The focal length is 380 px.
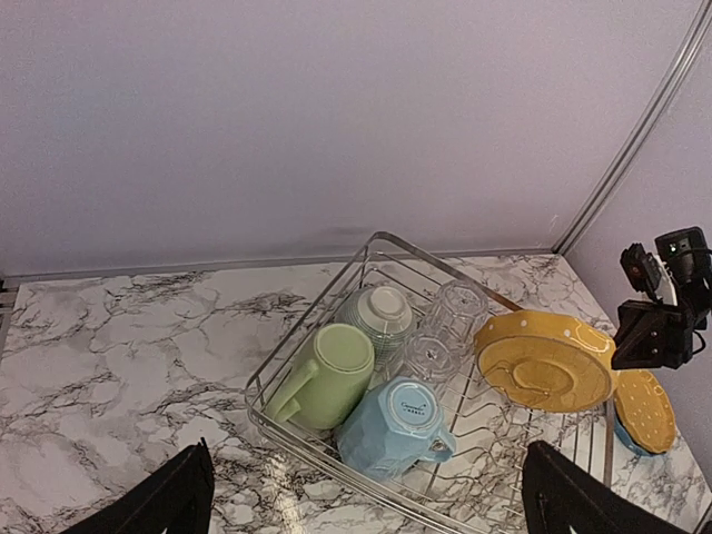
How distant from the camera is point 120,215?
425 mm

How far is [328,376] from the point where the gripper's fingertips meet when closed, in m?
0.24

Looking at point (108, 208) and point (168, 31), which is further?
point (108, 208)

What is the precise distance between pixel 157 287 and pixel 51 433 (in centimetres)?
24.5

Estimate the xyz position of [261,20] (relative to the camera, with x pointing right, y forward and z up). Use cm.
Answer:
(-10.6, 32.2, 26.5)

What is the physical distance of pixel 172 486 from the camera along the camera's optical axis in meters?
0.07

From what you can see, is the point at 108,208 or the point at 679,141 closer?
the point at 108,208

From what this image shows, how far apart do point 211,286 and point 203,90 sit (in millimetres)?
265

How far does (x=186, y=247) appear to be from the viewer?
50.5 cm

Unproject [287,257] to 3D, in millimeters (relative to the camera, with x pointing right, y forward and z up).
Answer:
(-119, 587, 26)

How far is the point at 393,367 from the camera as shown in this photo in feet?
1.24

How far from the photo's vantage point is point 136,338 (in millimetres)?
407

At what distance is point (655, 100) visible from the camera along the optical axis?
22.86 inches

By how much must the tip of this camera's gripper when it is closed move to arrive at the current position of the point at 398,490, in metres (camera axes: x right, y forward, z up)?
(0.039, 0.282, -0.190)

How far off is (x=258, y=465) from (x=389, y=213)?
1.380 feet

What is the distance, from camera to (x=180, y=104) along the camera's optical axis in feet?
1.17

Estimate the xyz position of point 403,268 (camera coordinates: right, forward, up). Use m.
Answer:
(0.069, 0.641, 0.010)

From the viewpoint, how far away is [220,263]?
536mm

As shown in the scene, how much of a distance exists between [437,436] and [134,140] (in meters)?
0.46

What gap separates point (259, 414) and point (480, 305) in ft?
0.95

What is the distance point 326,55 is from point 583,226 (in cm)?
74.3

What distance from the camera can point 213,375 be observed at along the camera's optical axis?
1.348 ft

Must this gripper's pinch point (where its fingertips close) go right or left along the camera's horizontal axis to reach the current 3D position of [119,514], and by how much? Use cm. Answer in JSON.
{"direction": "left", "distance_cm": 5.1}

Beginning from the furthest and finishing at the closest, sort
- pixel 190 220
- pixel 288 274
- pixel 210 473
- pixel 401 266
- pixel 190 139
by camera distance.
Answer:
pixel 401 266 → pixel 288 274 → pixel 190 220 → pixel 190 139 → pixel 210 473

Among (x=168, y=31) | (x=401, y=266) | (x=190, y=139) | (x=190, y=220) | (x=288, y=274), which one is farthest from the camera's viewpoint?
(x=401, y=266)

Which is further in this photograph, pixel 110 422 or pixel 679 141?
pixel 679 141

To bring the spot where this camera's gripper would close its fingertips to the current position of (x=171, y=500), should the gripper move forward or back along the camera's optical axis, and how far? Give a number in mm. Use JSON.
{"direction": "back", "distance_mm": 23}
